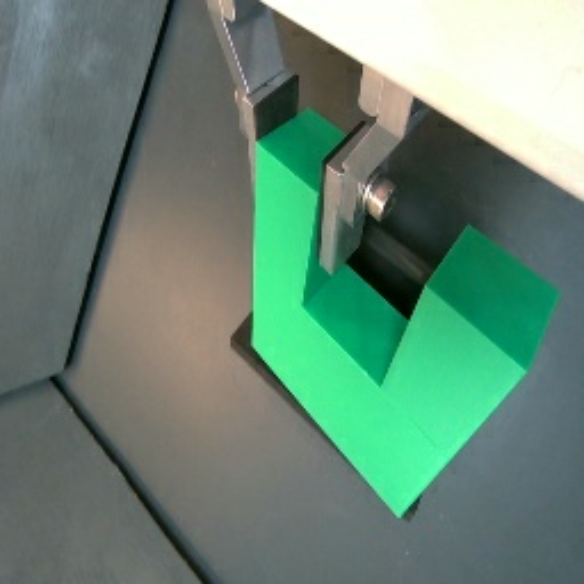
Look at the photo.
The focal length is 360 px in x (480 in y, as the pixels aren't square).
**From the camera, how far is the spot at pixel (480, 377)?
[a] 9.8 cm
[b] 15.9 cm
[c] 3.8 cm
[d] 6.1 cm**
a

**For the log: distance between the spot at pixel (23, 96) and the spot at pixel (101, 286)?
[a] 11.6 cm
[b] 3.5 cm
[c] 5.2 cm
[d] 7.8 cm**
a

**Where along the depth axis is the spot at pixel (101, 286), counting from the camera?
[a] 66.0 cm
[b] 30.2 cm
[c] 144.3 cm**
b

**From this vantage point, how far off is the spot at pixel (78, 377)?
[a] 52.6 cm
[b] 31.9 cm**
b

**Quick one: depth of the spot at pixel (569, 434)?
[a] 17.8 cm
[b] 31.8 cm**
a

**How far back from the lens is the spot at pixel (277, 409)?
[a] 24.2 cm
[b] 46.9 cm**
a

